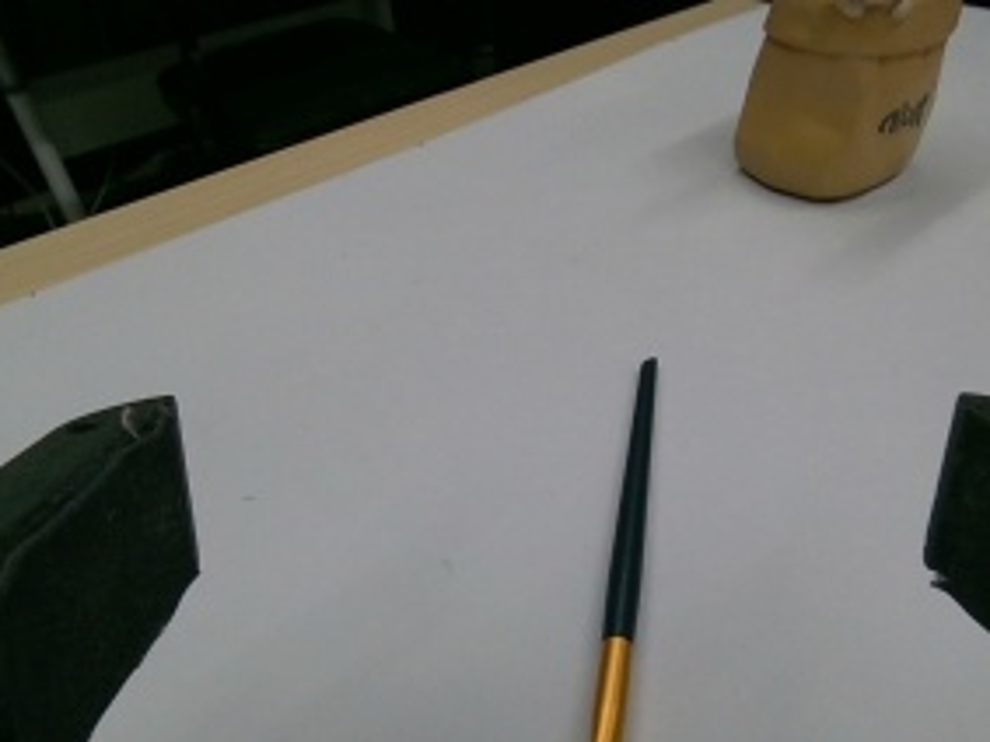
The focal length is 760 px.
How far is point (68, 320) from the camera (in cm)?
29.6
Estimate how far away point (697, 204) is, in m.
0.34
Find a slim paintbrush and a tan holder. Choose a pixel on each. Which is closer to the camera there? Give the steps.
Slim paintbrush: at (624, 593), depth ≈ 18.4 cm
Tan holder: at (844, 78), depth ≈ 29.5 cm
Depths: 18.4 < 29.5
Closer to the camera: slim paintbrush
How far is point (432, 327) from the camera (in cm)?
28.0
